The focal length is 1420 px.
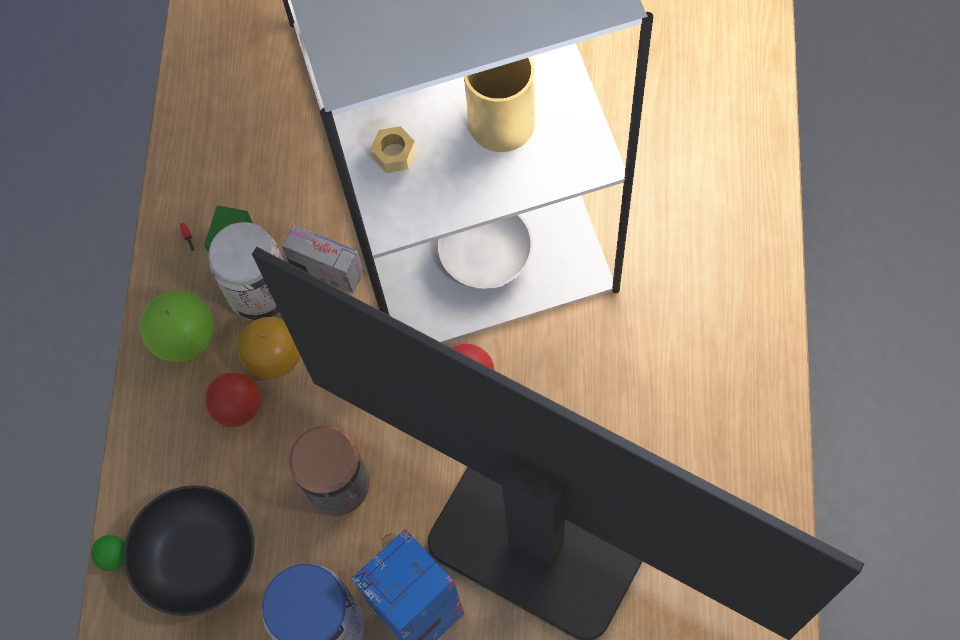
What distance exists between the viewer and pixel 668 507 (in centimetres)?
119.6

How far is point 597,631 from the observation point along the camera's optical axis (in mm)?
1521

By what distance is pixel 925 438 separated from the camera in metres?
2.426

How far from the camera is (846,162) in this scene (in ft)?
8.600

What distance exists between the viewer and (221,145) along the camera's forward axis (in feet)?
5.796

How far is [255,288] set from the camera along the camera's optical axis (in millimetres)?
1586

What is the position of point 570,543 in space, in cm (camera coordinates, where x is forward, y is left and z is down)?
(155.6, -9.9, 24.5)

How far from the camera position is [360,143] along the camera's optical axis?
1.429 m

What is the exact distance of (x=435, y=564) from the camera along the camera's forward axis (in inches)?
54.00

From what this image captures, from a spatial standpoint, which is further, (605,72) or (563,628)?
(605,72)

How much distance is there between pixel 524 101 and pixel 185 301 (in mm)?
501

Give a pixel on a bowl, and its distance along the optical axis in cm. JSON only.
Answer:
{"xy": [189, 550], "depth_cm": 157.9}

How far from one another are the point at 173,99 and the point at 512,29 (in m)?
0.775

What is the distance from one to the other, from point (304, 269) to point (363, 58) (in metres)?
0.580

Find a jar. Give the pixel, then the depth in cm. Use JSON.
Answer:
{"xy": [243, 269], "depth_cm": 157.2}

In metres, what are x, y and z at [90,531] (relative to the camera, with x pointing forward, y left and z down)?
(2.432, 0.667, 0.362)

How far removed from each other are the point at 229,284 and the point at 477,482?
354 mm

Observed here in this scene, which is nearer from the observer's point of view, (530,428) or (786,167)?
(530,428)

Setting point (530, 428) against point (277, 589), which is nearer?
point (530, 428)
